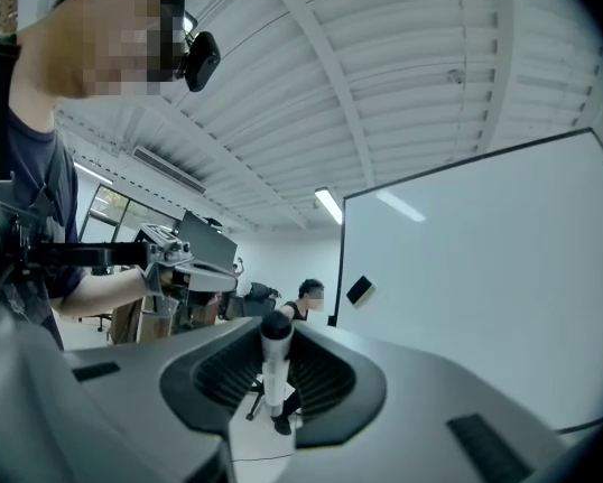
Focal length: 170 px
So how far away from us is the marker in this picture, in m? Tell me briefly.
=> About 0.10 m from the camera.
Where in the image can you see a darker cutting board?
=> I can't tell, because I don't see any darker cutting board.
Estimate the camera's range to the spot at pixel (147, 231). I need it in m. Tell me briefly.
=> About 0.20 m.
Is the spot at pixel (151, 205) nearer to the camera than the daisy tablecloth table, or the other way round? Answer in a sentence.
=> I can't find the daisy tablecloth table in this picture.
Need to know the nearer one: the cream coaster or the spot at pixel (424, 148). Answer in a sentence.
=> I can't tell, because I don't see any cream coaster.
